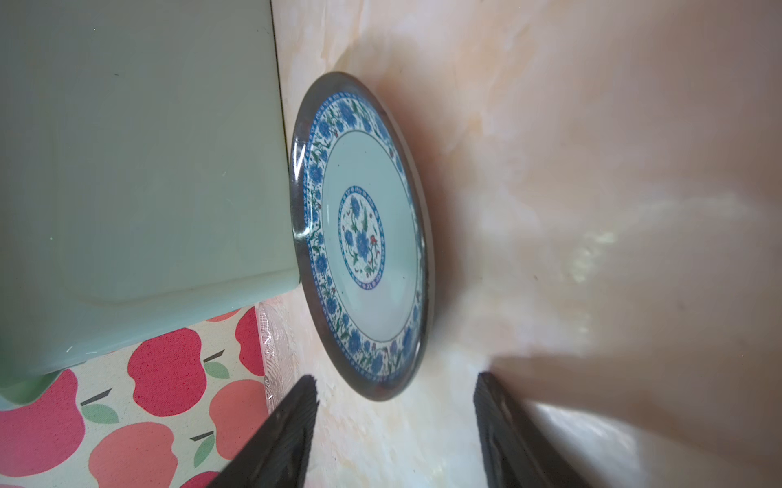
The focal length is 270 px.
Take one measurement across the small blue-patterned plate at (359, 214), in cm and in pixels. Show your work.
Physical size ≈ 13.6 cm
Edges: (339, 73), (385, 398)
Apparent size = √((385 - 339)² + (398 - 73)²) = 328 px
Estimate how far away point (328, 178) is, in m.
0.177
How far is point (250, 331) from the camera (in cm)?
72.0
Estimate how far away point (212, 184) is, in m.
0.220
